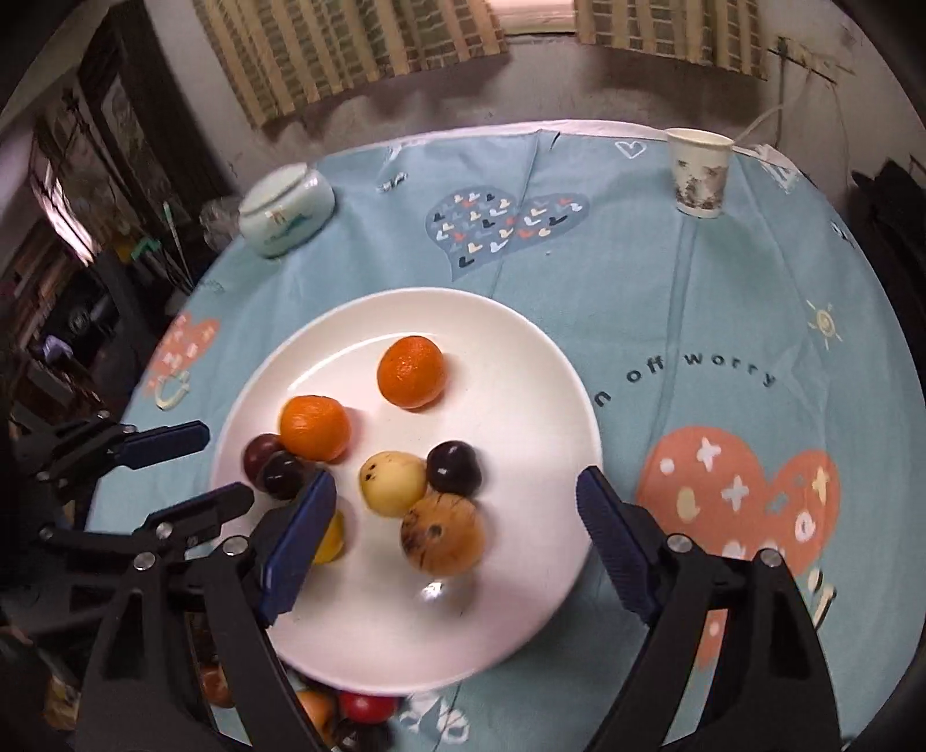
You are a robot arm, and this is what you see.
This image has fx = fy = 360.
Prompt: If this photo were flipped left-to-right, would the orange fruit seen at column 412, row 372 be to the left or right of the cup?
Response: right

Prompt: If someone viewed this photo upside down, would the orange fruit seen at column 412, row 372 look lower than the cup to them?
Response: no

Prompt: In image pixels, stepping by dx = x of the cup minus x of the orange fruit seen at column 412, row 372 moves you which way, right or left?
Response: right

